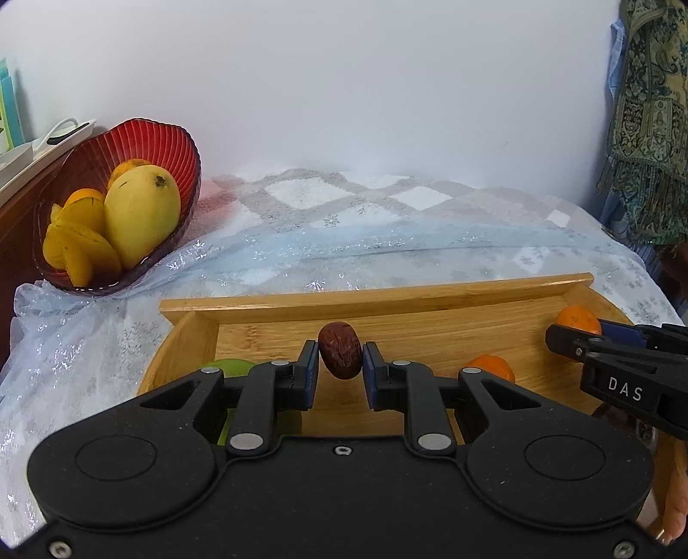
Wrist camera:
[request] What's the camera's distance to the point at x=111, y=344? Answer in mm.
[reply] Around 201 mm
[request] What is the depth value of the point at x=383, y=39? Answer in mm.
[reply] Around 359 mm
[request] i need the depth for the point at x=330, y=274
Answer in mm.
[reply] Around 273 mm
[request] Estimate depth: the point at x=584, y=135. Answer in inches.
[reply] Around 17.6 in
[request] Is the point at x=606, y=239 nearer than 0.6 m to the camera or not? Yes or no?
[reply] Yes
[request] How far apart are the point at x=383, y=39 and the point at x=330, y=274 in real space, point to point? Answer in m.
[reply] Around 0.343 m
